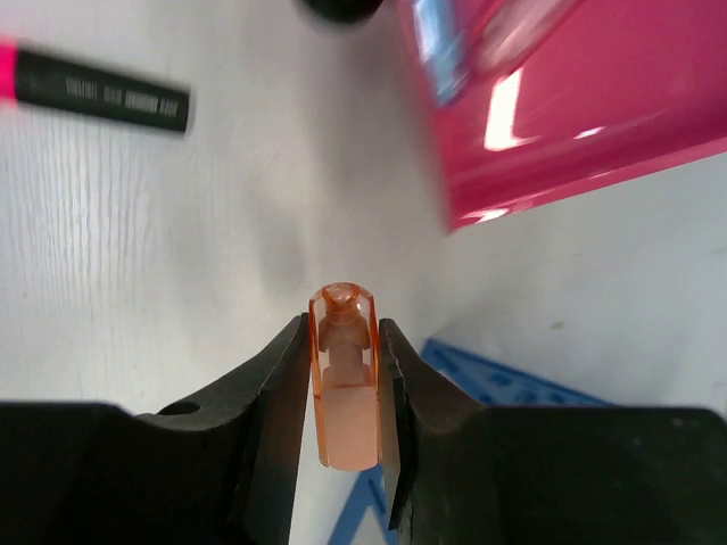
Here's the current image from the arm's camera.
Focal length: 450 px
- For this image, determine the depth of the spot at <418, 258>.
- Approximately 303 mm.
- What distance separates the translucent orange highlighter at <344, 409> from the spot at <43, 60>?
- Approximately 219 mm.
- Camera-to-spot at <43, 60> range?
- Approximately 214 mm.
